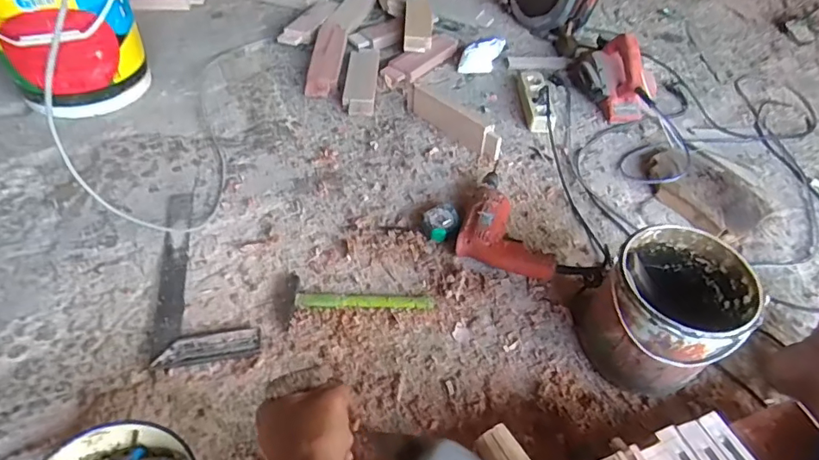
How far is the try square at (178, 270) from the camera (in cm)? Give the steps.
Edge pixels: (190, 194), (185, 366)
Real size ≈ 28.6 cm
Size in the image = √((190 - 185)² + (366 - 194)²) = 172 px
Focal length ≈ 500 px
Depth = focal length × real size / size in the image = 500 × 28.6 / 172 = 83.1 cm
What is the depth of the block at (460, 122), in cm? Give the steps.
Edge pixels: (407, 96), (500, 148)
Real size ≈ 22.9 cm
Size in the image = √((500 - 407)² + (148 - 96)²) = 107 px
Depth = focal length × real size / size in the image = 500 × 22.9 / 107 = 107.0 cm
